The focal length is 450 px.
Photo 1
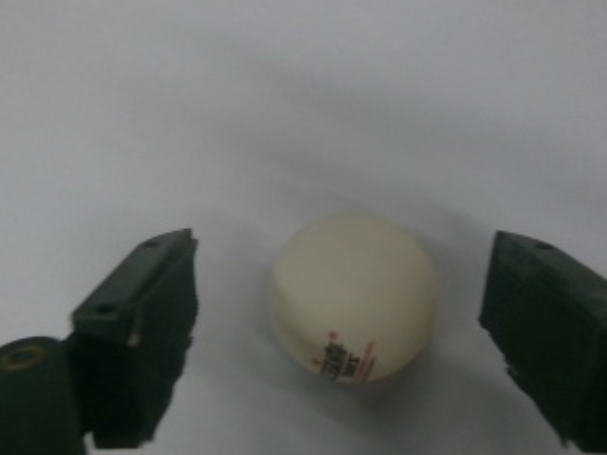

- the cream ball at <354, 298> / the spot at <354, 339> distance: 0.009 m
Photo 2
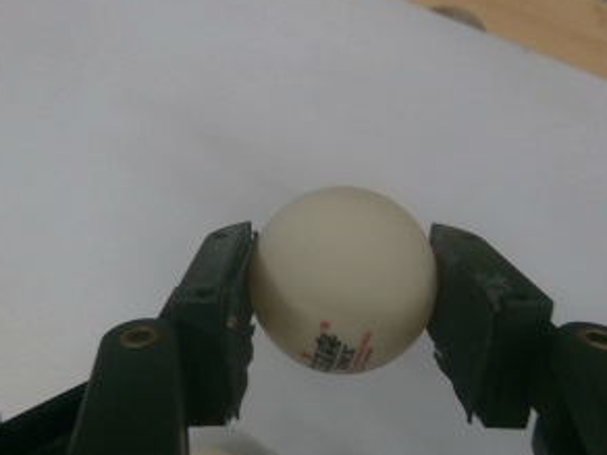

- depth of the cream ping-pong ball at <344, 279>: 0.084 m
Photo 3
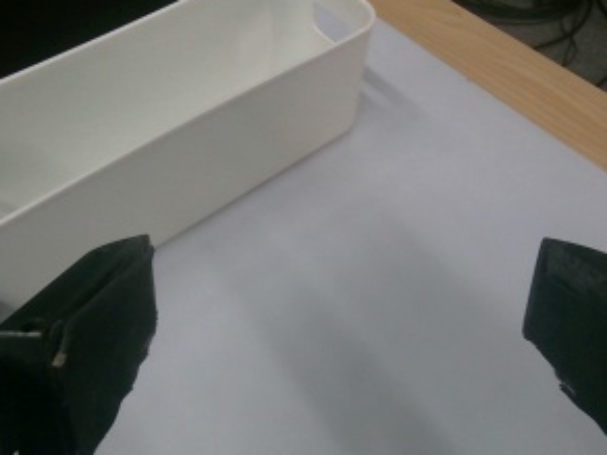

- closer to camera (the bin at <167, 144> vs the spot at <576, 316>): the spot at <576, 316>
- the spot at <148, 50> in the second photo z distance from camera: 0.272 m
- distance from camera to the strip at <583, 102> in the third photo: 0.386 m
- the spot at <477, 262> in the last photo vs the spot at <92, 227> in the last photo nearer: the spot at <92, 227> in the last photo
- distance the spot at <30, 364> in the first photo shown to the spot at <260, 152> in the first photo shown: 0.095 m
